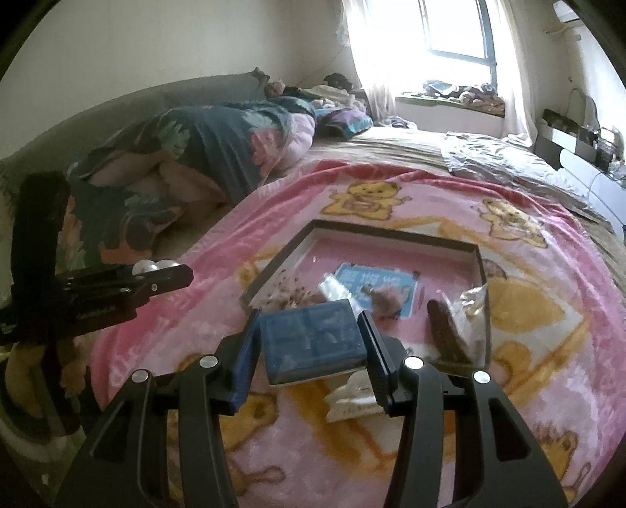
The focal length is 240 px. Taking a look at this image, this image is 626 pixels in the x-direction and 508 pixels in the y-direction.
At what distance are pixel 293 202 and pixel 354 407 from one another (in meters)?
0.497

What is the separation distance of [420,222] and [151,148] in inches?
25.91

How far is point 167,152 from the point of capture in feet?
1.558

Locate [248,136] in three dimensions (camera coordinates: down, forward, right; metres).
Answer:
(-0.311, 0.553, -0.162)

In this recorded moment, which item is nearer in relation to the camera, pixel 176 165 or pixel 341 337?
pixel 341 337

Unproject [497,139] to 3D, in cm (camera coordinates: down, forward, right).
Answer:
(-85.9, 119.3, 136.3)

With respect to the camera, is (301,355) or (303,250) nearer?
(301,355)

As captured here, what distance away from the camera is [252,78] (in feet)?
5.350

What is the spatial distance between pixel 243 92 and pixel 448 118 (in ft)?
6.978

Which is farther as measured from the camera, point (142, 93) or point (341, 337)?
point (142, 93)

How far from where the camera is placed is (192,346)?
28.2 centimetres

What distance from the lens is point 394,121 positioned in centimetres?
209.0

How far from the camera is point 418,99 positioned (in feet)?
6.723

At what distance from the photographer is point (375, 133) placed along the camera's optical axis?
50.77 inches

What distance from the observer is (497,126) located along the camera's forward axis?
1.749 meters

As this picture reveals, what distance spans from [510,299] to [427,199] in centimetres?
33.7

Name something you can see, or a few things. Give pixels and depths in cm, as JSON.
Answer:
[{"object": "small blue plastic box", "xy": [312, 343], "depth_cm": 8.9}, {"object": "fuzzy ornament", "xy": [385, 301], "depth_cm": 27.5}, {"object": "dark hair clip", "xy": [444, 332], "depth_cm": 22.8}]

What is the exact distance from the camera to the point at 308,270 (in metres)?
0.383
